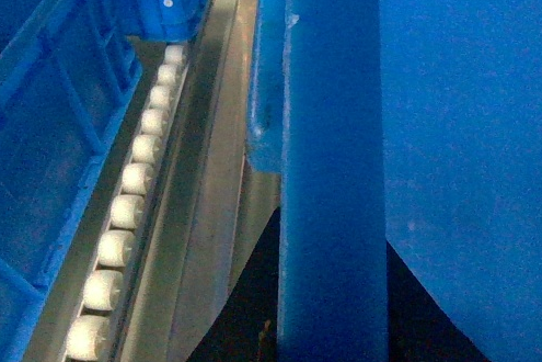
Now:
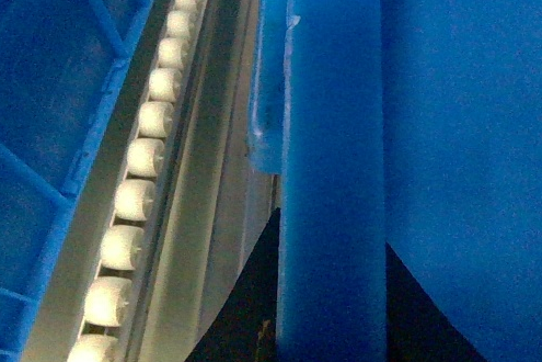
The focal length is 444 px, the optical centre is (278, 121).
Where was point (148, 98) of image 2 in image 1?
[120, 191]
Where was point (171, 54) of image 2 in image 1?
[144, 149]
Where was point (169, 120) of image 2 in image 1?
[139, 212]
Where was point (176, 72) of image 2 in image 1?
[148, 167]
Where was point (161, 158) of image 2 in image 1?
[129, 249]
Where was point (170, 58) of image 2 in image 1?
[143, 153]
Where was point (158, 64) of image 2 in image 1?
[131, 159]
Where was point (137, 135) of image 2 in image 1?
[108, 227]
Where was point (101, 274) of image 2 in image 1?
out of view
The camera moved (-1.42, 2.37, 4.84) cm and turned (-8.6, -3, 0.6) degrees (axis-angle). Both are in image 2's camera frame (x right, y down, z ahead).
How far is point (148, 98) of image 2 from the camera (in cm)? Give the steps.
In image 1: (120, 191)
Lens distortion: small
Corrected for the turn = (120, 191) rotated by (8.6, 3, -0.6) degrees = (148, 125)
Disparity in y = 125 - 98 = 27 px
Pixels from centre = 125 - 121 = 4 px
Depth = (focal length · move down - pixels from centre · move ahead) / disparity = (444 · 2.37 - 4 · 4.84) / 27 = (1052.28 - 19.36) / 27 = 1032.92 / 27 = 38.3 cm
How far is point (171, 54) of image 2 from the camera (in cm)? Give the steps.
In image 1: (144, 149)
Lens distortion: small
Corrected for the turn = (144, 149) rotated by (8.6, 3, -0.6) degrees = (169, 84)
Disparity in y = 84 - 54 = 30 px
Pixels from centre = 84 - 121 = -37 px
Depth = (focal length · move down - pixels from centre · move ahead) / disparity = (444 · 2.37 - (-37) · 4.84) / 30 = (1052.28 - (-179.08)) / 30 = 1231.36 / 30 = 41.0 cm
